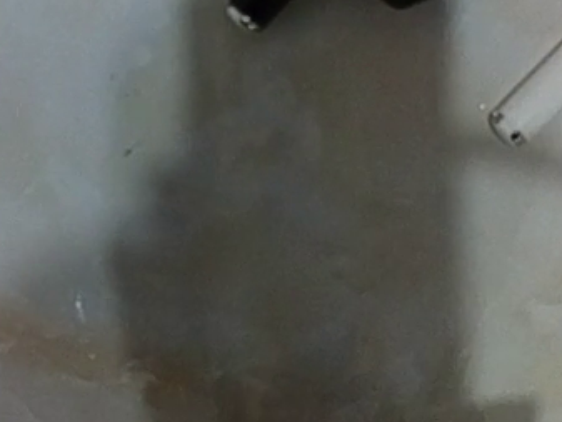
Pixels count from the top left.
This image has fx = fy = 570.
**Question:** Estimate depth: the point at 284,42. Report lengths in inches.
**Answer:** The z-distance from the camera to the point at 284,42 is 2.9 in.

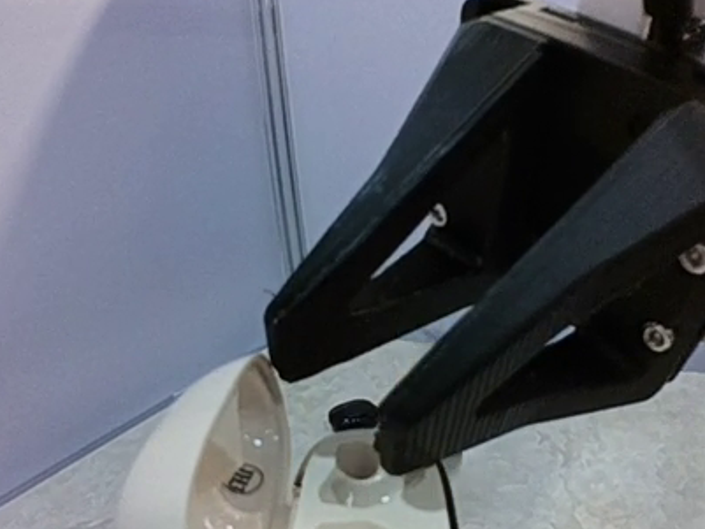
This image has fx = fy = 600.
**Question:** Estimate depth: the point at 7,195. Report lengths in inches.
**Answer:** The z-distance from the camera to the point at 7,195 is 22.6 in.

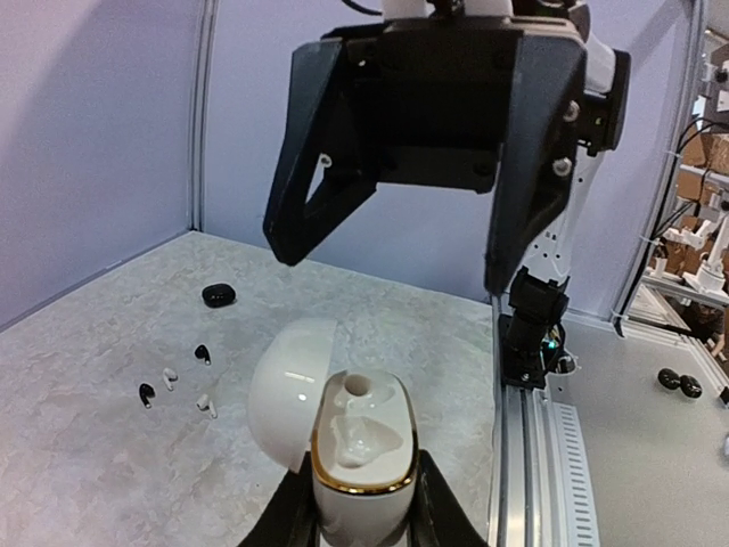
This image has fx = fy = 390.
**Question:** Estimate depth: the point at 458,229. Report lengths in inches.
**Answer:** The z-distance from the camera to the point at 458,229 is 30.1 in.

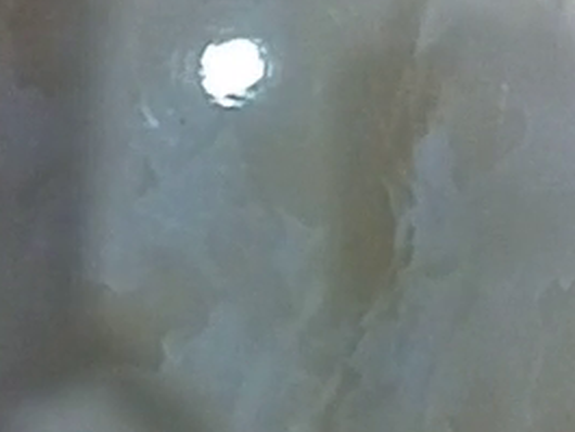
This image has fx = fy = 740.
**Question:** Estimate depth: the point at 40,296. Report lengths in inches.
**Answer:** The z-distance from the camera to the point at 40,296 is 3.1 in.

